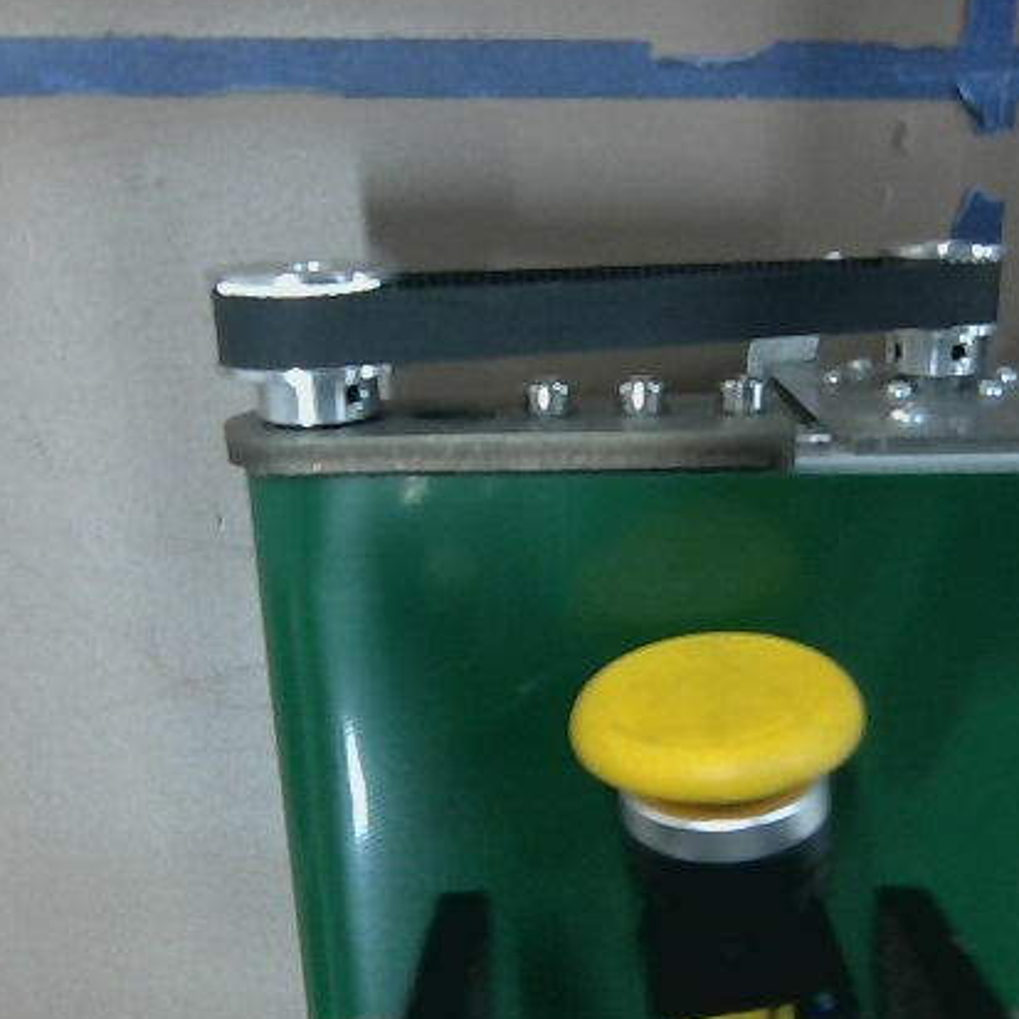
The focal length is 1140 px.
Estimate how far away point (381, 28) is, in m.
0.207
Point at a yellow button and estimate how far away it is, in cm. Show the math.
Position in the image: (706, 716)
Endpoints: (573, 717), (862, 717)
Apparent size = 862 - 573 = 289 px
Real size: about 3.9 cm
Depth = focal length * real size / apparent size = 1140 * 3.9 / 289 = 15.4 cm
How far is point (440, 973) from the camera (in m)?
0.133
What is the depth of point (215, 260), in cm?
22.0
